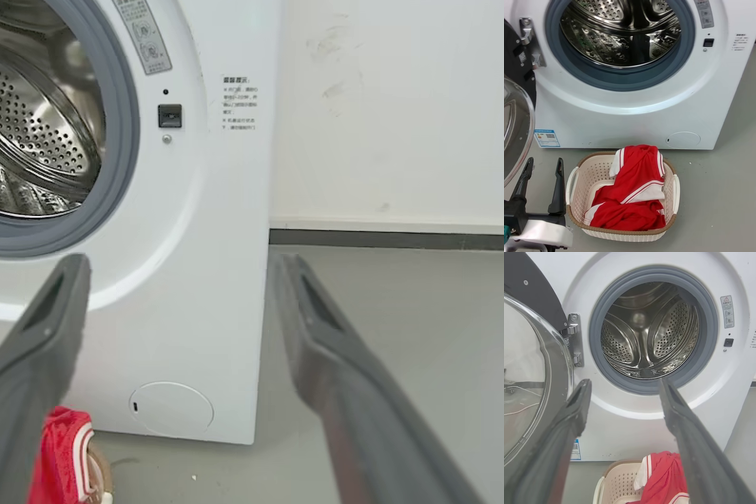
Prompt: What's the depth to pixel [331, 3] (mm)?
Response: 906

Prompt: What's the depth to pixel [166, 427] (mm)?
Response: 650

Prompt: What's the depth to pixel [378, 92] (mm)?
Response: 996

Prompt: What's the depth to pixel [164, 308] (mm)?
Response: 535

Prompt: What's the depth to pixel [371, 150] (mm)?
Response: 1060

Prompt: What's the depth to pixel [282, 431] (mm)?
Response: 726

